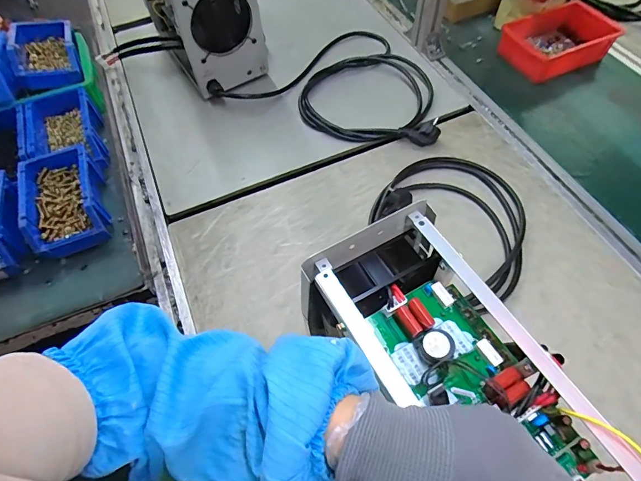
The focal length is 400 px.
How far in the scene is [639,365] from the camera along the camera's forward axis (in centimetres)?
50.0

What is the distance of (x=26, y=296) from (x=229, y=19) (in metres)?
0.57

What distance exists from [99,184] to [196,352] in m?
0.52

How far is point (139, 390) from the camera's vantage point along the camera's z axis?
9.57 inches

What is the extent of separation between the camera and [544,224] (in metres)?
0.61

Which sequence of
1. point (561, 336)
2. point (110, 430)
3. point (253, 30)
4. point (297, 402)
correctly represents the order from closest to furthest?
point (297, 402) < point (110, 430) < point (561, 336) < point (253, 30)

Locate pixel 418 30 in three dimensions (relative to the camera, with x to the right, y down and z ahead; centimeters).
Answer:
(20.4, -43.6, 82.8)

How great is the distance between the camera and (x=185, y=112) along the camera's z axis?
786mm

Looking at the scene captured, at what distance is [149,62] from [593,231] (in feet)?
2.99

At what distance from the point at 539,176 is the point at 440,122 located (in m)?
0.19

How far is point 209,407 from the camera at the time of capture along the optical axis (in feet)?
0.78

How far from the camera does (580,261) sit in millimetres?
579

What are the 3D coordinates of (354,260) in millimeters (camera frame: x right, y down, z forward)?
(32, 19, 374)

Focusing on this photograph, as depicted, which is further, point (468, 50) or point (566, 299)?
point (468, 50)

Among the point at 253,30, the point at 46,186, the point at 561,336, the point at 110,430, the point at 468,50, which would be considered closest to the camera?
the point at 110,430

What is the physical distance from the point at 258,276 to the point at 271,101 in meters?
0.38

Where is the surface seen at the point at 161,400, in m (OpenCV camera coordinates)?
(-0.096, 0.096, 0.237)

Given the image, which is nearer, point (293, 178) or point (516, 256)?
point (516, 256)

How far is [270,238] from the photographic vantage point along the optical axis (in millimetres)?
631

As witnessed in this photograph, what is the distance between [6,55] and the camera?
74.5 centimetres

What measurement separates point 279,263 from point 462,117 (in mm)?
439

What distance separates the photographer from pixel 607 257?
0.58 metres

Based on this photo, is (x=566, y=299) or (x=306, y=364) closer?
(x=306, y=364)
